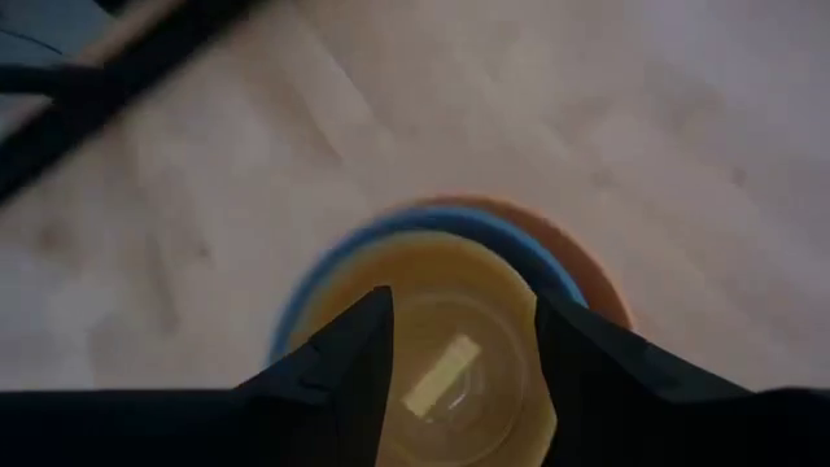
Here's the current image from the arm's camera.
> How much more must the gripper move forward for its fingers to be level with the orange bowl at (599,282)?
around 6 cm
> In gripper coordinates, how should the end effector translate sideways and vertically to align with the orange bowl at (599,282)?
6 cm right, then 2 cm down
